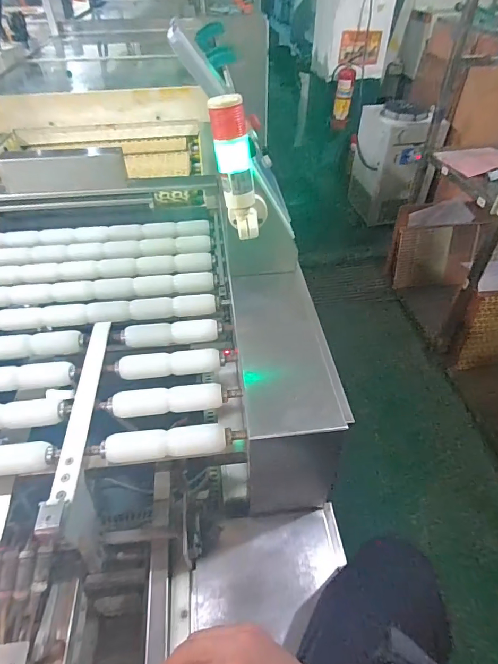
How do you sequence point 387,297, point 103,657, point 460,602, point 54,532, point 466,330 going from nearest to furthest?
point 54,532, point 103,657, point 460,602, point 466,330, point 387,297

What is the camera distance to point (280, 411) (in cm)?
55.9

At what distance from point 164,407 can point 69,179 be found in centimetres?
80.2

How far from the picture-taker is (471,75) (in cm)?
195.5

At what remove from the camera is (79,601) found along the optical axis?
0.631 m

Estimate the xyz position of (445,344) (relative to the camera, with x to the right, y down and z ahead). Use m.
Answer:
(0.859, 0.055, 1.712)

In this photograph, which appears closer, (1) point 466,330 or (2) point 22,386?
(2) point 22,386

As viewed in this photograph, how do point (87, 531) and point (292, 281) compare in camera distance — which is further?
point (292, 281)

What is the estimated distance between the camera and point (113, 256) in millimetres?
962

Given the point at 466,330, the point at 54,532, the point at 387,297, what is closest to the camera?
the point at 54,532

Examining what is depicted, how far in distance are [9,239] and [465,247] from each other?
194.2cm

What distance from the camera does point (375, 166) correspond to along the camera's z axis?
2.308m

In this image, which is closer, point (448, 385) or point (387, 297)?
point (448, 385)

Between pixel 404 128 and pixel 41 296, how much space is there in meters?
2.047

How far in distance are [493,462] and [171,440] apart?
1.336 m

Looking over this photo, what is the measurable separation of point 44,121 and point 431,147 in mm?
1516

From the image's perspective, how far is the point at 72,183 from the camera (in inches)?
43.74

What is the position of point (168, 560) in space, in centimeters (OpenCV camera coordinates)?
(-13.5, 38.2, 65.4)

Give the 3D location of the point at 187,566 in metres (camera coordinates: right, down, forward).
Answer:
(-0.102, 0.389, 0.650)

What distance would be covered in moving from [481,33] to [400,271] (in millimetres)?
1181

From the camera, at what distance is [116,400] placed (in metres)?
0.642

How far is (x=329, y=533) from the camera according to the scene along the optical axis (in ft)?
2.303

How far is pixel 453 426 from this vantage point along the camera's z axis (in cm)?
162.4
